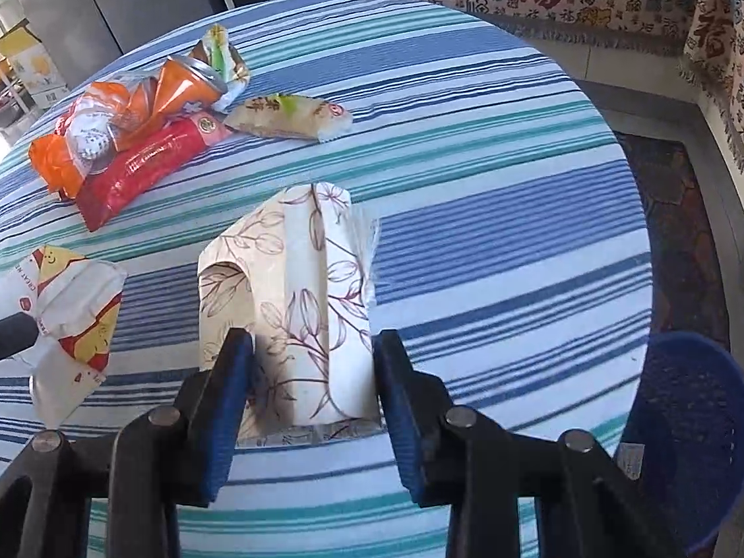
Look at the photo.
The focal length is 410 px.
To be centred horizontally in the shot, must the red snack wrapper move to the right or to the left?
right
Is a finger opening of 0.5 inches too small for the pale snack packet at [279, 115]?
yes
